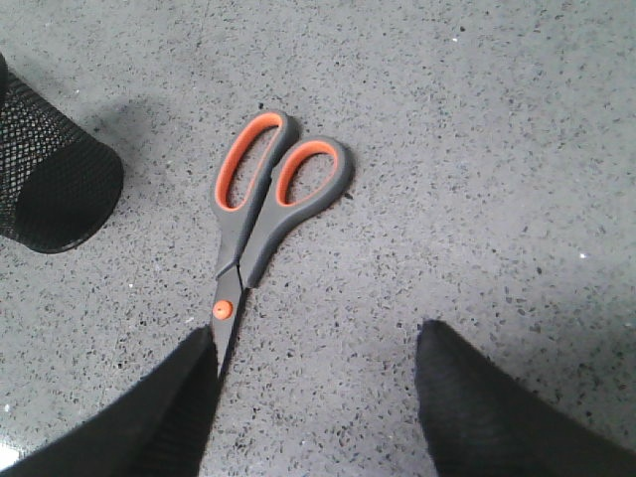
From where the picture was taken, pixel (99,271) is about 291mm away.
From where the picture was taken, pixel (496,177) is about 242mm away.
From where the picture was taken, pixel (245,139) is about 288mm away.
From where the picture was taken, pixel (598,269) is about 212mm away.
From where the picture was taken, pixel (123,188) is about 312mm away.
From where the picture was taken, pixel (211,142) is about 308mm away.
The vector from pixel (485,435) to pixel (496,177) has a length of 185mm.
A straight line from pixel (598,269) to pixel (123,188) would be 269mm long.
